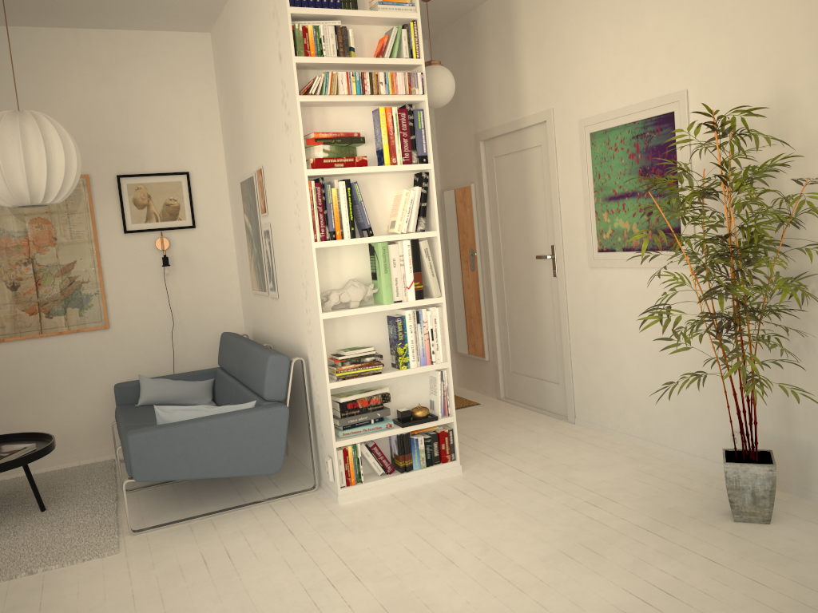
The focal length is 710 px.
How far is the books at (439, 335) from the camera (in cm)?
393.8
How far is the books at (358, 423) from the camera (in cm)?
377.0
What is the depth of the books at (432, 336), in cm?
389.3
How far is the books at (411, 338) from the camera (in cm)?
387.8
